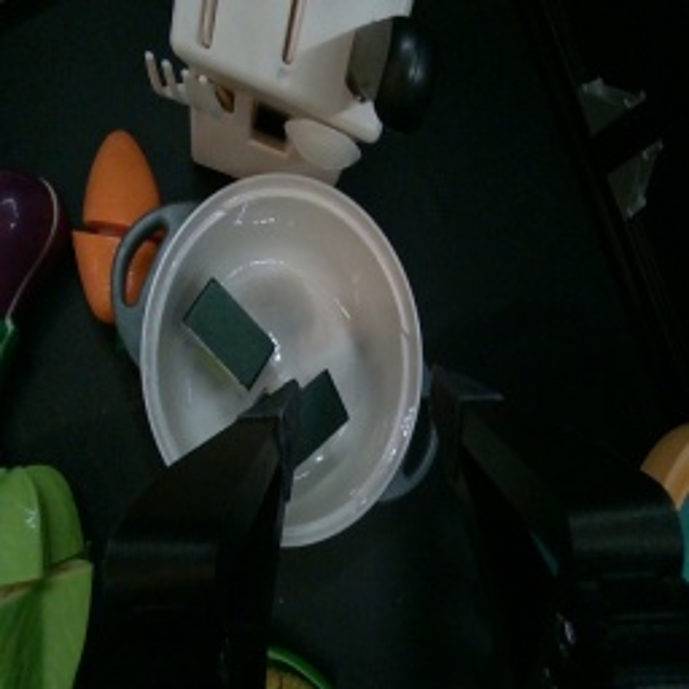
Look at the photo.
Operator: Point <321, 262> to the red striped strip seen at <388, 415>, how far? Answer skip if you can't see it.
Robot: skip
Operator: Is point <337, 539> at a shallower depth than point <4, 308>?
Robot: No.
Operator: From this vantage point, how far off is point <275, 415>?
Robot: 11.6cm.
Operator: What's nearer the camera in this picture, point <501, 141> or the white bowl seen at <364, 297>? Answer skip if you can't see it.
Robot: The white bowl seen at <364, 297>.
